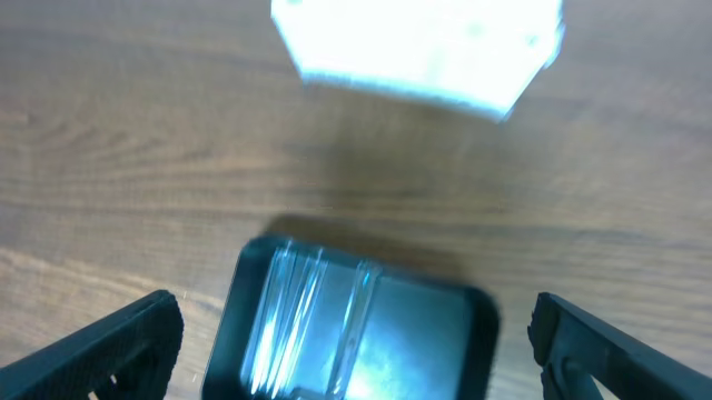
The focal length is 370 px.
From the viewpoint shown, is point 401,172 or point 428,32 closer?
point 428,32

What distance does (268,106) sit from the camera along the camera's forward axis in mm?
326

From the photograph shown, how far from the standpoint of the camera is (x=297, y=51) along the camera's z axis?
0.974 feet

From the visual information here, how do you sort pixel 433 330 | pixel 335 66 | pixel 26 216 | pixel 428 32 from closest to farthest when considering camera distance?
pixel 428 32
pixel 433 330
pixel 335 66
pixel 26 216

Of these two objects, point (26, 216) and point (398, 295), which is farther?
point (26, 216)

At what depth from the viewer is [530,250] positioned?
283 mm

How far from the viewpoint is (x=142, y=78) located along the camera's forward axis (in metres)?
0.344

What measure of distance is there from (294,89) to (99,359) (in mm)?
289

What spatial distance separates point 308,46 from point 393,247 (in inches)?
6.76

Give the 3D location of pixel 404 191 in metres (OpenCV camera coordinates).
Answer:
(0.041, -0.010, 0.301)

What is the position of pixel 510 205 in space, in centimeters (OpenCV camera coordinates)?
(12.5, 0.1, 29.0)

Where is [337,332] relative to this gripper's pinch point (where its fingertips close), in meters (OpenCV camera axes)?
(-0.013, 0.070, 0.183)

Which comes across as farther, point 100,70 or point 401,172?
point 100,70

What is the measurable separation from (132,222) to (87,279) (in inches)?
2.43

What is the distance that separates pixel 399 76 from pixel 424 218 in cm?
11.5

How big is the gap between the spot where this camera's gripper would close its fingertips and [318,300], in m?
0.195

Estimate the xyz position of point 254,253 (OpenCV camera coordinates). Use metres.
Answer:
(-0.075, 0.038, 0.273)

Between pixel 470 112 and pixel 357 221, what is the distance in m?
0.132

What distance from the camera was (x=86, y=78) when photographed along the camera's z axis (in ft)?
1.150

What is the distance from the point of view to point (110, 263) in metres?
0.314

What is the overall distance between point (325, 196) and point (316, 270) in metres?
0.062

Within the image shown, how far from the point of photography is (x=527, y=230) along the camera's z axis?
0.286m

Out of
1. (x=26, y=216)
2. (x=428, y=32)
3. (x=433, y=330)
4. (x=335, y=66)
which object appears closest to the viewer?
(x=428, y=32)

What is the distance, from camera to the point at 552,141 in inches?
11.67

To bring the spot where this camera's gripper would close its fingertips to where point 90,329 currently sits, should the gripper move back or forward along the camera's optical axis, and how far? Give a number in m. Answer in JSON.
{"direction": "back", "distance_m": 0.024}

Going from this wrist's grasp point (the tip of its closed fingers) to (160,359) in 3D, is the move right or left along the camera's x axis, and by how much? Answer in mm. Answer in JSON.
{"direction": "left", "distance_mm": 49}

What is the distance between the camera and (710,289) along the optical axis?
26.6 cm
